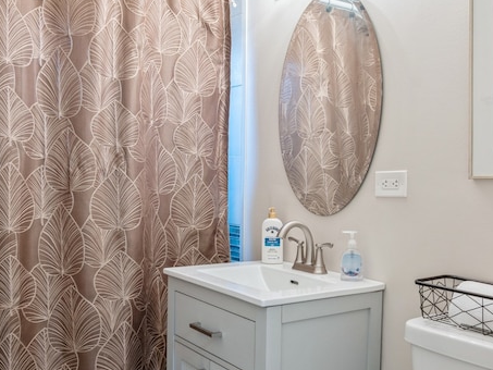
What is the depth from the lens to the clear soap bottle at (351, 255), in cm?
172.6
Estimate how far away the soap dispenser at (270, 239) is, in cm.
206.1
